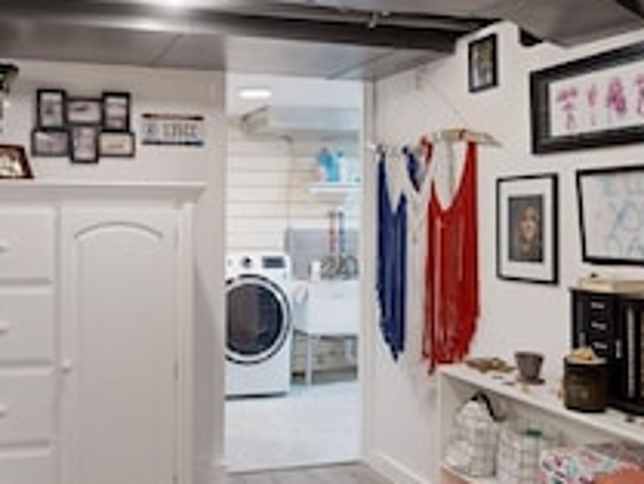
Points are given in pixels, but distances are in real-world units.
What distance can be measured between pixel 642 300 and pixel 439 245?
1.16 m

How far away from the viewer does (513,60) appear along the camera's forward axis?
10.5 feet

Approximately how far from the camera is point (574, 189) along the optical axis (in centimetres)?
289

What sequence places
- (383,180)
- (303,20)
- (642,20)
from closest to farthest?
1. (642,20)
2. (303,20)
3. (383,180)

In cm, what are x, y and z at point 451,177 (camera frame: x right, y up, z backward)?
(56, 31, -358)

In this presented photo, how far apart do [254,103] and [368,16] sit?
229 centimetres

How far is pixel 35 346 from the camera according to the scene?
2826 mm

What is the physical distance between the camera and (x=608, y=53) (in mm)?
2724

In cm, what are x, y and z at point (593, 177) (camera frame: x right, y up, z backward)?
(92, 24, -280)

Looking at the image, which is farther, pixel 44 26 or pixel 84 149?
pixel 84 149

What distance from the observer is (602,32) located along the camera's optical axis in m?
2.70

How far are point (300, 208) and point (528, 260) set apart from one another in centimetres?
380

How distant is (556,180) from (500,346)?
2.46ft

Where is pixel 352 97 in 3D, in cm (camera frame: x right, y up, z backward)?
(16, 99, -504)

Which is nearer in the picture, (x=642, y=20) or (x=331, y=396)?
(x=642, y=20)

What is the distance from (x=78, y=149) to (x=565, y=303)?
7.51ft

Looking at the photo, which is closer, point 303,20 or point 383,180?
point 303,20

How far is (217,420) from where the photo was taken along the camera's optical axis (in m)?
3.82

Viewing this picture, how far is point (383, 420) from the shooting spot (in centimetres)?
412

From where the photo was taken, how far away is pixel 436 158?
3.67 meters

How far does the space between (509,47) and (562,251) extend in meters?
0.89

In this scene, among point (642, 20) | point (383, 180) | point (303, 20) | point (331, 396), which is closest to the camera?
point (642, 20)

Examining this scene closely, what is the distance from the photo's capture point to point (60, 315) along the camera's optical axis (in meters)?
2.87
